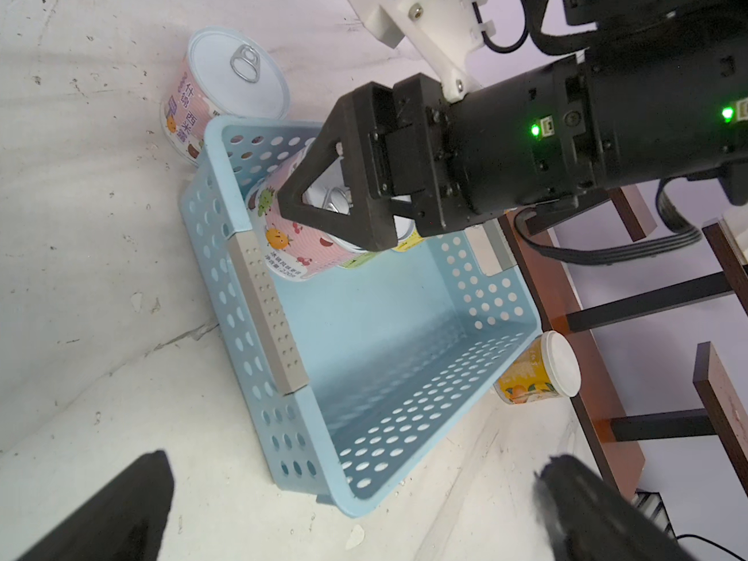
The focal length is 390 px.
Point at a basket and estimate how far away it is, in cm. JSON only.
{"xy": [368, 352], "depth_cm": 33.6}
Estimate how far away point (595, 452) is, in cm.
55.0
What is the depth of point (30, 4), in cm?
25.1
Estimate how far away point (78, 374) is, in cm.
20.1
